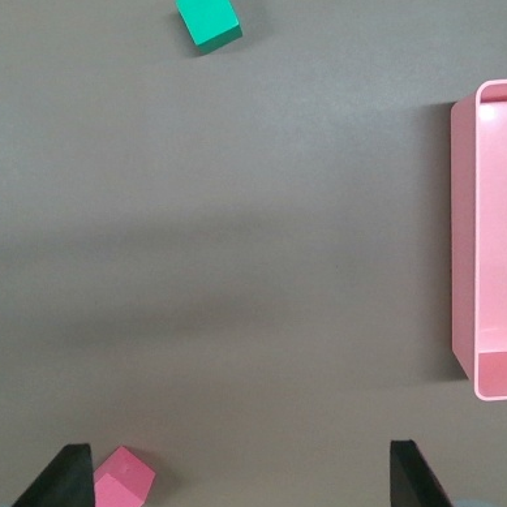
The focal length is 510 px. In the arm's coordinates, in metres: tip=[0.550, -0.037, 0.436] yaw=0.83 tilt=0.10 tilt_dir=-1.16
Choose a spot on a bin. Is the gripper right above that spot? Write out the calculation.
Bin: pixel (463, 239)
Spot straight below the gripper: (277, 239)
Error right in the image: about 0.203 m
Error up in the image: about 0.007 m
Image right, in the arm's axes = (cos(yaw), sin(yaw)) = (cos(0.83), sin(0.83)) = (0.675, 0.738)
Image up, in the arm's axes = (-sin(yaw), cos(yaw)) = (-0.738, 0.675)
Move = error right * image right + error up * image up = 0.203 * (0.675, 0.738) + 0.007 * (-0.738, 0.675) = (0.132, 0.155) m
Target = tip + move = (0.550, -0.037) + (0.132, 0.155) = (0.682, 0.118) m
Length of the move = sqrt(0.132^2 + 0.155^2) = 0.204 m
Lined up (within 0.02 m)? 0.204 >= 0.02, so no
